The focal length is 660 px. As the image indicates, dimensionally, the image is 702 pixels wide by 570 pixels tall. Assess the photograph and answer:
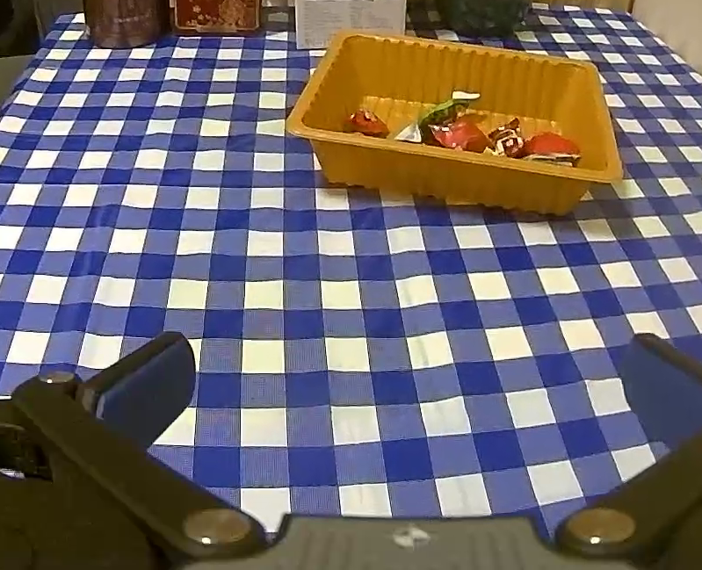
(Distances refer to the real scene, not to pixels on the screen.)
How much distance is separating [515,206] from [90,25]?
1.824 feet

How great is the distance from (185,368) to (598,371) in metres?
0.355

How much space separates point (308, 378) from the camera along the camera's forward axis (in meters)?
0.419

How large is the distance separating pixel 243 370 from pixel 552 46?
0.613 meters

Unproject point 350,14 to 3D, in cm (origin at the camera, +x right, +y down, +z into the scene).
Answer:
(-0.5, -31.7, 72.9)

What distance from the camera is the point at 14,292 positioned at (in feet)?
1.470

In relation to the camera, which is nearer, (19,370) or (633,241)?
(19,370)

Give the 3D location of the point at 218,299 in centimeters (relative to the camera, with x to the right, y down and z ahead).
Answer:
(-9.5, 1.1, 46.5)

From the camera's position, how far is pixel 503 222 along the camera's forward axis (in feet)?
1.761

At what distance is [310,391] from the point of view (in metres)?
0.412

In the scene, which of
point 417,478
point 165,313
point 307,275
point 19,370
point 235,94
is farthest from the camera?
point 235,94

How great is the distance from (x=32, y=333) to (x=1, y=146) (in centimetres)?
25.7

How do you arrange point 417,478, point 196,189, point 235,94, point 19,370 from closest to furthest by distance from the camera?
point 417,478 < point 19,370 < point 196,189 < point 235,94

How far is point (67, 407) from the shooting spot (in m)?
0.089

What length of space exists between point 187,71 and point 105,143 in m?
0.162

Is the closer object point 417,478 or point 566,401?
point 417,478

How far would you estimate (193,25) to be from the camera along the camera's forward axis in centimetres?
75.1

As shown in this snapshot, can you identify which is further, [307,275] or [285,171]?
[285,171]

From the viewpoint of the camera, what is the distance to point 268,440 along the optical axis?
0.384 metres

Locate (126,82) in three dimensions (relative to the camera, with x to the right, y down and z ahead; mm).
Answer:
(-253, -215, 673)

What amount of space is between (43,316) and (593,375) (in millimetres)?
383

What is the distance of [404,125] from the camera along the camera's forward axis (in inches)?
25.14

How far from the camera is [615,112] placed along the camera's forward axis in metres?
0.675
